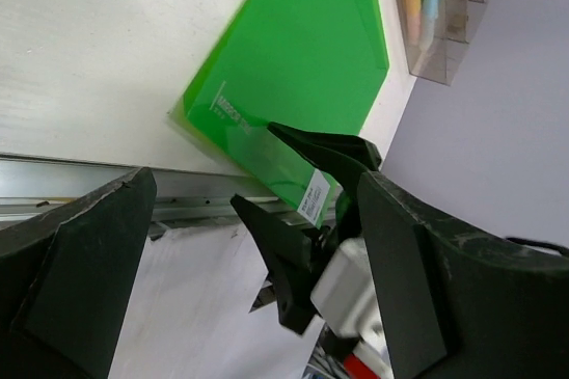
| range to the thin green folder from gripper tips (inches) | 8.7 |
